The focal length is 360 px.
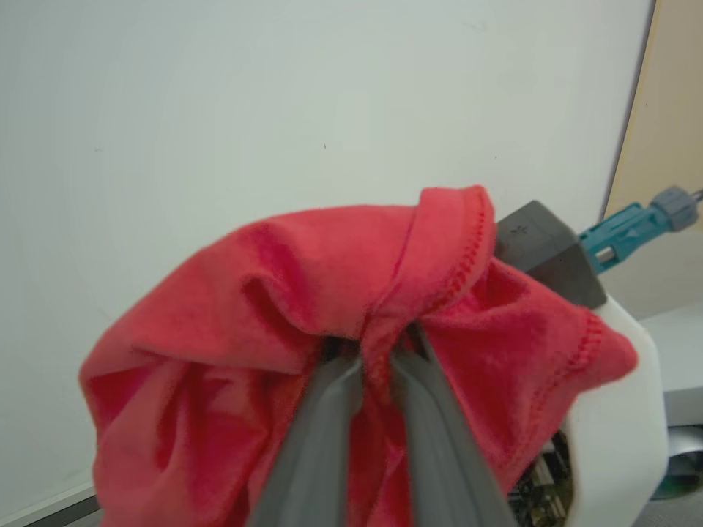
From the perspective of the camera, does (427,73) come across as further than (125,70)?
Yes

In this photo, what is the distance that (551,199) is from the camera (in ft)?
4.206

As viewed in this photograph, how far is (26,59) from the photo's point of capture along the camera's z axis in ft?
1.417

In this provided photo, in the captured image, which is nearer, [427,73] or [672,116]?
[427,73]

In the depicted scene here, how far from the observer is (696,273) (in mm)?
668

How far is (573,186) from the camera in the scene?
135.1 cm

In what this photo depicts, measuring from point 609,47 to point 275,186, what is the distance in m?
1.363

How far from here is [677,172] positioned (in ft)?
3.929

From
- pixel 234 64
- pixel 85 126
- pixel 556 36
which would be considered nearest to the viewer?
pixel 85 126

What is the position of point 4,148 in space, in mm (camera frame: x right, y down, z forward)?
(-427, -142, 442)

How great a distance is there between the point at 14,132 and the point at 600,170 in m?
1.823

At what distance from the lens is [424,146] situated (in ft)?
2.777

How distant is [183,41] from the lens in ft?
1.710

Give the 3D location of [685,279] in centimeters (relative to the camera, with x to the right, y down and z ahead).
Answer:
(64.7, 3.1, 63.9)

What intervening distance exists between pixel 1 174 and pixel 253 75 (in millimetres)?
368

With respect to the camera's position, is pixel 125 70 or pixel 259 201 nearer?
pixel 125 70

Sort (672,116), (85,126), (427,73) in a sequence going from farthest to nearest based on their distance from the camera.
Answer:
(672,116)
(427,73)
(85,126)

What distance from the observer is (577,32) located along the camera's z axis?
1082 mm

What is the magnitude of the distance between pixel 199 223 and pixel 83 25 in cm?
29.1

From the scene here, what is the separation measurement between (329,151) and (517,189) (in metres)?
0.716

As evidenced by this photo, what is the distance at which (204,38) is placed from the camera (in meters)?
0.535

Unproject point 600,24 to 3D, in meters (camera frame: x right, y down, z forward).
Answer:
(0.837, -0.807, 1.150)

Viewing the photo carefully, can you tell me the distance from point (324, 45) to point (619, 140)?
1525 mm
